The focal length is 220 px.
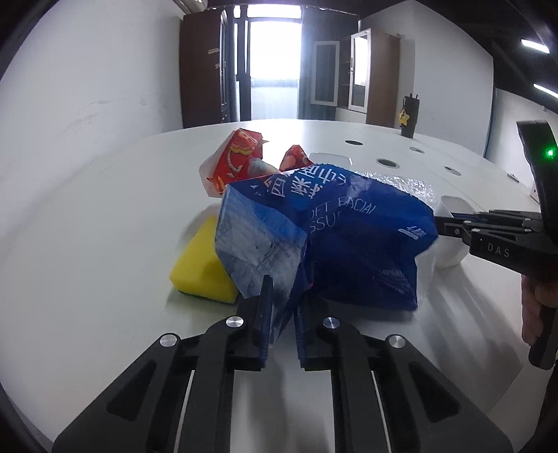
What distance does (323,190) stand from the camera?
111mm

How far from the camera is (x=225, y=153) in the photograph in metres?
0.203

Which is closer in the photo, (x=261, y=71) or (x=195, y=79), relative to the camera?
(x=195, y=79)

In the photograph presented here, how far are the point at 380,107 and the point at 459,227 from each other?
2349 millimetres

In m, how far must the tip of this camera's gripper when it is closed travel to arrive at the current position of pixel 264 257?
0.028

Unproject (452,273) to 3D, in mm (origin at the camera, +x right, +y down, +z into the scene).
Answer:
(198, 49, 187)

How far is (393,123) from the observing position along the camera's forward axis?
1976 mm

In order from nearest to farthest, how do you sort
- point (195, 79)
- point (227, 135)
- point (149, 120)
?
point (227, 135) → point (149, 120) → point (195, 79)

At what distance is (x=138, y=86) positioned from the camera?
915mm

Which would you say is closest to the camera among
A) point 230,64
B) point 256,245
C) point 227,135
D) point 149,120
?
point 256,245

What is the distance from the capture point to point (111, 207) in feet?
0.978

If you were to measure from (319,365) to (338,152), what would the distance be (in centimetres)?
53.7

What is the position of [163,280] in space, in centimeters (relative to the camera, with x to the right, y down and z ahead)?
(-11.5, 4.8, 18.2)

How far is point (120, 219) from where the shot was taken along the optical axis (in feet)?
0.880

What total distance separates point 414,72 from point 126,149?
8.143ft

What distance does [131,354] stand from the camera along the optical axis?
0.383 feet

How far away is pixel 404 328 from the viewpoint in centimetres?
14.4

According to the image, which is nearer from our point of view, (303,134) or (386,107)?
(303,134)

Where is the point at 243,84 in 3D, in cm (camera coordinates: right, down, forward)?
(-56.7, -213.2, 257.3)

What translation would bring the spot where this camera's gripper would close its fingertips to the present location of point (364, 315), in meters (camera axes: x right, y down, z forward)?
(0.068, 0.035, 0.027)

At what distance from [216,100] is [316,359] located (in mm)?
2379

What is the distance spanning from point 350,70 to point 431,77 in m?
1.046

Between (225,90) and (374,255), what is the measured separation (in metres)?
2.637

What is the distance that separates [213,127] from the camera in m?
0.857

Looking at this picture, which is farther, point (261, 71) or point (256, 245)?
point (261, 71)

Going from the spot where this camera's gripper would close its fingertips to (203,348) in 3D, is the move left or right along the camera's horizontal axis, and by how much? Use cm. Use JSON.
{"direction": "left", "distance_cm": 2.6}

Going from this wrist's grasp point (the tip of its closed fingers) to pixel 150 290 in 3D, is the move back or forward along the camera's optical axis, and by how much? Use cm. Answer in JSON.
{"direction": "forward", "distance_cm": 4.0}
